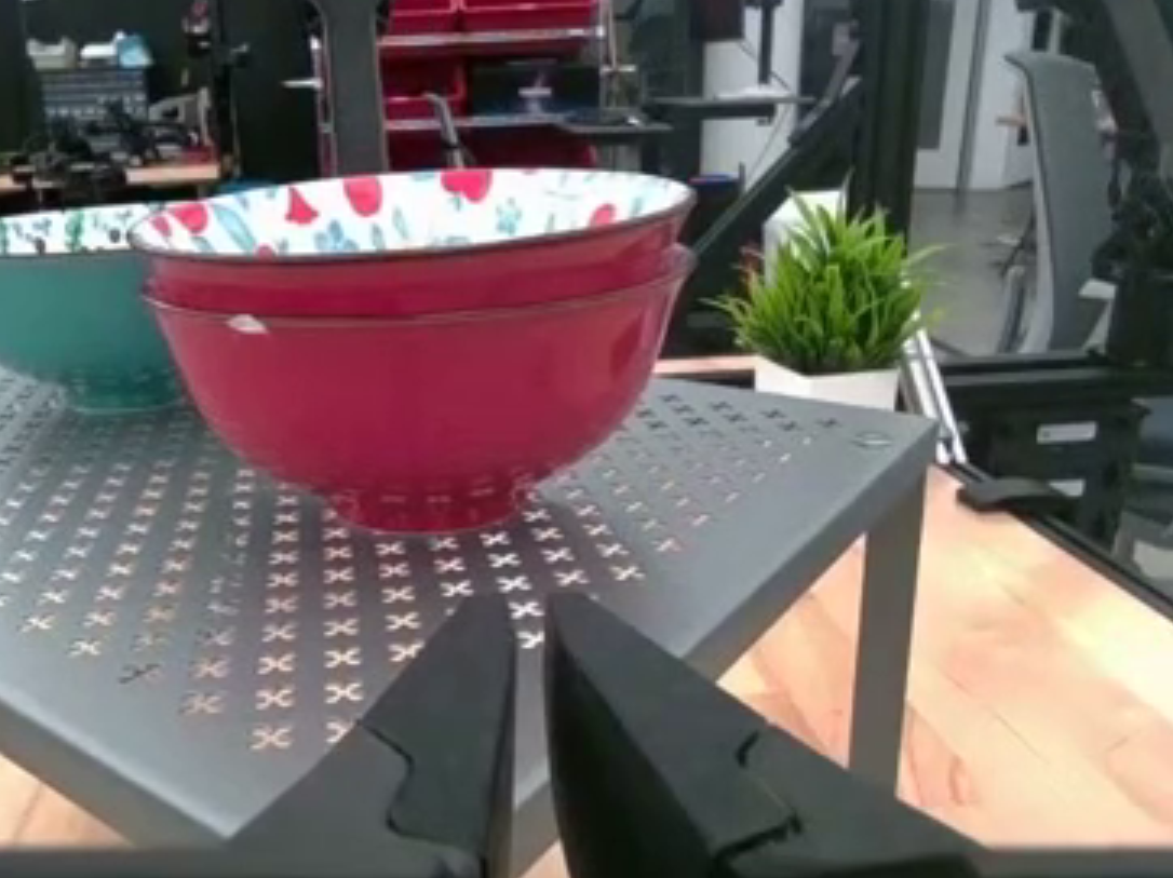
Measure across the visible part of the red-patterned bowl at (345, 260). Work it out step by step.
Physical span: about 9.7 cm
Edges: (151, 261), (678, 226)
Span in the image = sqrt((678 - 151)^2 + (261 - 226)^2) = 528 px
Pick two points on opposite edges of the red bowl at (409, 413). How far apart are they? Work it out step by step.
Physical span: about 8.8 cm
Edges: (208, 423), (647, 380)
Span in the image = sqrt((647 - 208)^2 + (423 - 380)^2) = 441 px
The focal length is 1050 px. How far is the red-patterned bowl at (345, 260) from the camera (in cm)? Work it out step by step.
Depth = focal length * physical span / span in the image = 1050 * 9.7 / 528 = 19.3 cm
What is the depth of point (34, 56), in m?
4.465
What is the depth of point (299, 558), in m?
0.216
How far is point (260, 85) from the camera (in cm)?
451.2
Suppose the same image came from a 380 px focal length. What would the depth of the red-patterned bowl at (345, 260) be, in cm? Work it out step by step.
Depth = focal length * physical span / span in the image = 380 * 9.7 / 528 = 7.0 cm
